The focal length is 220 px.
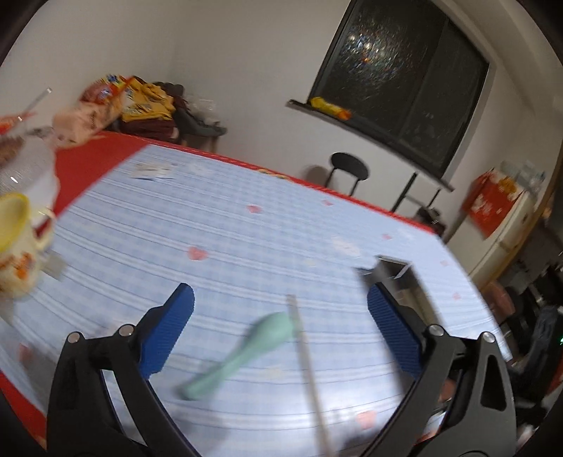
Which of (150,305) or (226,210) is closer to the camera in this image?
(150,305)

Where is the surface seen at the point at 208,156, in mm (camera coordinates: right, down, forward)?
(-192, -181, 526)

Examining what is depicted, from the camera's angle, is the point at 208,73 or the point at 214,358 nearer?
the point at 214,358

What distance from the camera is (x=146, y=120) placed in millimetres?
568

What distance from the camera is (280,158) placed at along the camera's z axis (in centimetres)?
129.1

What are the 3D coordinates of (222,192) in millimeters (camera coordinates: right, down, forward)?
(-115, -66, 411)

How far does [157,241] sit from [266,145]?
3.632 feet

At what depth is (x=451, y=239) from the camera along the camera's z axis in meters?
1.625

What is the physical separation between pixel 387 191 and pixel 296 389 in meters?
1.586

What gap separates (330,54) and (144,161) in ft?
4.046

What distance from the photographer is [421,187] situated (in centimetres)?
146.5

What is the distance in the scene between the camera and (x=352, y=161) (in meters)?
1.139

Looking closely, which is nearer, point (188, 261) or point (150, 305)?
point (150, 305)

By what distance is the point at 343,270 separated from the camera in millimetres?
350

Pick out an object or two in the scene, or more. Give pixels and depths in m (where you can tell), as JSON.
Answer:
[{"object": "chopstick", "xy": [309, 369], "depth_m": 0.192}, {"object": "yellow-rimmed mug", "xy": [16, 246]}, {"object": "spoon", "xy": [242, 355], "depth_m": 0.184}, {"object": "clear container", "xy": [24, 172]}]

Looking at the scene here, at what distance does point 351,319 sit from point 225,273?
18.1 centimetres

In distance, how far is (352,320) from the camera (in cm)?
26.7

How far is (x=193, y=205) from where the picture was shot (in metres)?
0.343
